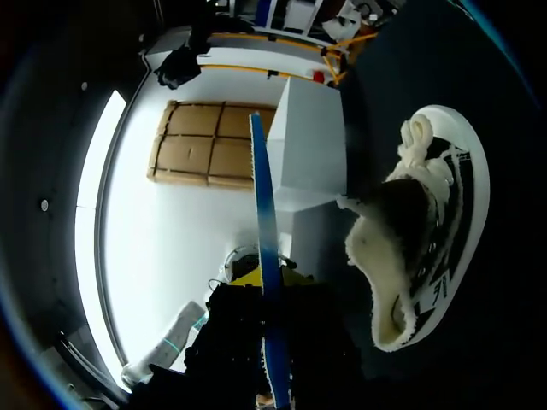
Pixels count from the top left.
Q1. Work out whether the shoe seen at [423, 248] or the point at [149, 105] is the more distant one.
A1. The point at [149, 105]

